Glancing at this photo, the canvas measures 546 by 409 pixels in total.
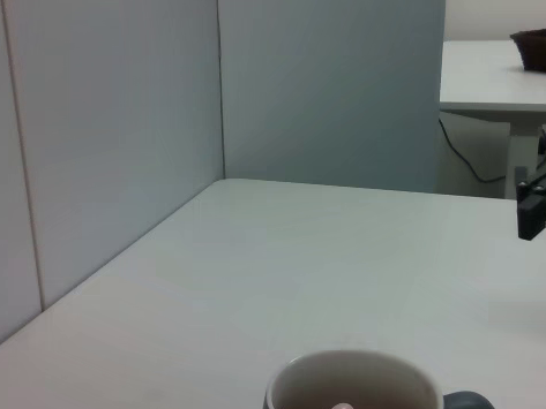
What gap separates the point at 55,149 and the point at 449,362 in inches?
13.84

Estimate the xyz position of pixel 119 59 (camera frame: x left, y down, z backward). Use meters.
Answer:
(0.145, -0.138, -0.660)

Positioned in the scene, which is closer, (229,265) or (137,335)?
(137,335)

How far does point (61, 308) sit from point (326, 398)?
0.313 metres

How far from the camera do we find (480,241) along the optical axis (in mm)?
710

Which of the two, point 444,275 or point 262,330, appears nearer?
point 262,330

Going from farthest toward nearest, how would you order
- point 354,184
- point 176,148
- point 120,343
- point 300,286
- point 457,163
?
point 457,163 → point 354,184 → point 176,148 → point 300,286 → point 120,343

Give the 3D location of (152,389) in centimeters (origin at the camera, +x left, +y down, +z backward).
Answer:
(8.1, 12.6, -48.0)

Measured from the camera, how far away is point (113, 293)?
0.621 meters

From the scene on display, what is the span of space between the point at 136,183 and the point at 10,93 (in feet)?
0.696

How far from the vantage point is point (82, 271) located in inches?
25.15

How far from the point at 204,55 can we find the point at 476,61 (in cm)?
135.5

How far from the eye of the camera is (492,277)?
632 mm

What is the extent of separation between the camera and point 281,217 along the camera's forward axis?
2.589 feet

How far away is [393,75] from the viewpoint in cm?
102.5

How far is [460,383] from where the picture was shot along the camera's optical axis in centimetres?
48.0

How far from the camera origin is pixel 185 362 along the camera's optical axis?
1.680 feet

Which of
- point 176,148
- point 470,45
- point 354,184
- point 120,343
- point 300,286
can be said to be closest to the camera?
point 120,343

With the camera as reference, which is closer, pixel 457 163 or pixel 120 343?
pixel 120 343

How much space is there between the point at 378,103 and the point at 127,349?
2.027 ft

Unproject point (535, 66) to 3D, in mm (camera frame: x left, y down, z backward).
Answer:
(-671, -356, -1823)

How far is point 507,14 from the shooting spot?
7.467 feet

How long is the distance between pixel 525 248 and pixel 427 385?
40.2 cm
